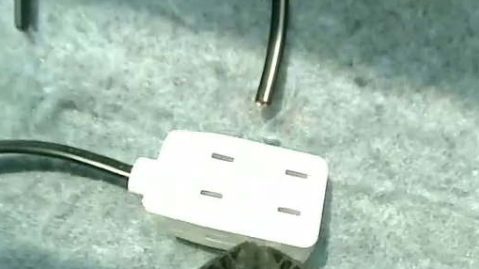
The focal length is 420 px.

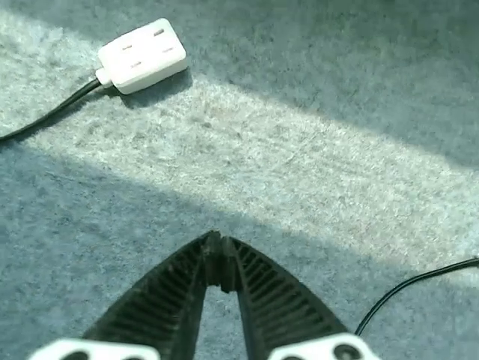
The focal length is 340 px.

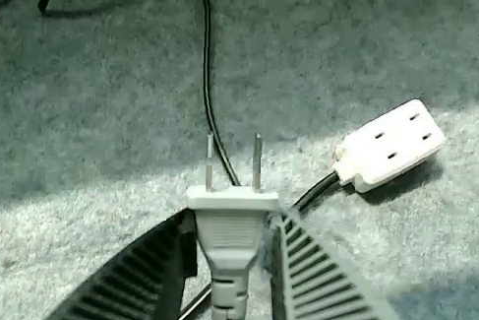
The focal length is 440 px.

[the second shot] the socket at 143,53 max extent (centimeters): 5.7
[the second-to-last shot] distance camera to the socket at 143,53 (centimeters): 20.9
